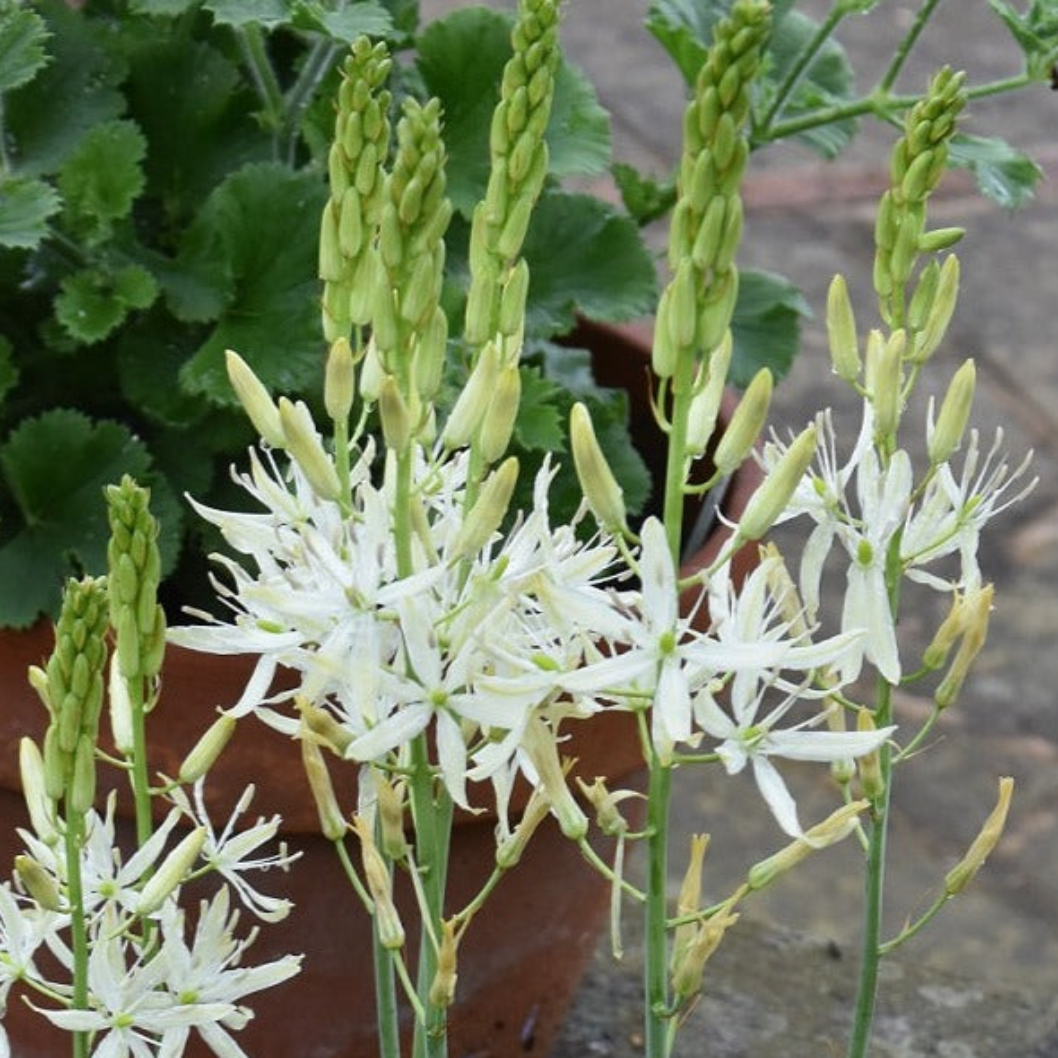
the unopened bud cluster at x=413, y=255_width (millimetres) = 14
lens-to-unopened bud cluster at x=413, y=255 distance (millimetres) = 737
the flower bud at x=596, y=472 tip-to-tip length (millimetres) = 27
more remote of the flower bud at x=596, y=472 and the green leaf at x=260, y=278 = green leaf
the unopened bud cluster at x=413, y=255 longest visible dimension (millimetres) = 61
